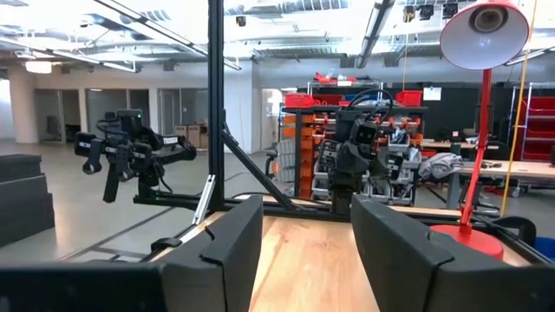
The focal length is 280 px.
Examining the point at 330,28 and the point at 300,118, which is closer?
the point at 300,118

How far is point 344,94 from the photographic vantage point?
2.95 metres

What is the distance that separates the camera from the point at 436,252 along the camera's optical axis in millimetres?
62

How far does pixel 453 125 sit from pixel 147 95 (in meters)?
5.01

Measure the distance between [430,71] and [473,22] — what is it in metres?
4.88

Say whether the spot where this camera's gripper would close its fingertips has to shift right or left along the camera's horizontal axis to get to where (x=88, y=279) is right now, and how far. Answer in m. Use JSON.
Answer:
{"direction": "left", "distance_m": 0.035}

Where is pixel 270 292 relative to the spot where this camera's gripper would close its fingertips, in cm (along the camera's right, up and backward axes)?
(-2.3, -19.5, -33.5)

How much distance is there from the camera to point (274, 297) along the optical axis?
1.417 feet

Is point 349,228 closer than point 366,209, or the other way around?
point 366,209

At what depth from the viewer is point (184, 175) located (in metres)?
4.21

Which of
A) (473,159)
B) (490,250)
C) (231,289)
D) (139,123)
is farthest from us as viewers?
(473,159)

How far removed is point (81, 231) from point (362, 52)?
15.321 feet

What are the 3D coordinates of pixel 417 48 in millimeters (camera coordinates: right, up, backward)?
(2315, 1816, -4662)

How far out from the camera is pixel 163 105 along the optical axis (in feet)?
16.98

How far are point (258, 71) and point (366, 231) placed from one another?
17.430 ft

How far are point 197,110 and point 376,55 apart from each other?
335.3 cm

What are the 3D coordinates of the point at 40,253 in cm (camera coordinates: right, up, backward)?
(-192.5, -77.3, -224.9)

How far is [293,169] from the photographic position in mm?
2784

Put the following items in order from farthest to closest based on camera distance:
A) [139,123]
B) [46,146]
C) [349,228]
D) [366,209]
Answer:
1. [46,146]
2. [139,123]
3. [349,228]
4. [366,209]

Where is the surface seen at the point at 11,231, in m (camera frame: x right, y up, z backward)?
(-2.306, -0.640, -2.410)

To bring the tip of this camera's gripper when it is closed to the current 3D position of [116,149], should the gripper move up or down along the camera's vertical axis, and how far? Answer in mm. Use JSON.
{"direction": "up", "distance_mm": 40}

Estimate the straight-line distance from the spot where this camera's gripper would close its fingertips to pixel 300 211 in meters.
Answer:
0.68

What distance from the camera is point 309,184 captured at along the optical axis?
2.52 meters

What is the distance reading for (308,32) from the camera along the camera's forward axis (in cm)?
465.7

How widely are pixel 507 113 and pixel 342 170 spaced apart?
4.27m

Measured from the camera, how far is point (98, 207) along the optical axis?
3.35 meters

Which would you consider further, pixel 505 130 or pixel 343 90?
pixel 505 130
